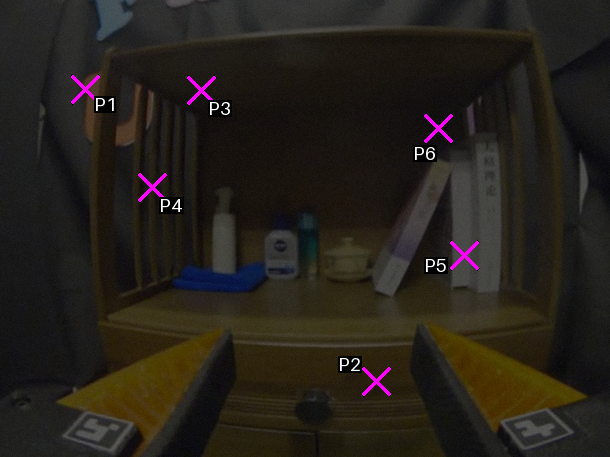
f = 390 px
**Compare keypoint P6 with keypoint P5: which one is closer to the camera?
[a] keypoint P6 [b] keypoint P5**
[b]

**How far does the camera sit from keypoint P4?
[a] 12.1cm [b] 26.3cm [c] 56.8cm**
[c]

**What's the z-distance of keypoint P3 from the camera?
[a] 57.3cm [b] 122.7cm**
[a]

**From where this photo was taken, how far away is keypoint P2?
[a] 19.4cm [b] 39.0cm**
[b]

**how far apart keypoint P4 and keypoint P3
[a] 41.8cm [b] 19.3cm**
[b]

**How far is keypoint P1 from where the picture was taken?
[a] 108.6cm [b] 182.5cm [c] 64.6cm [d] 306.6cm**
[a]

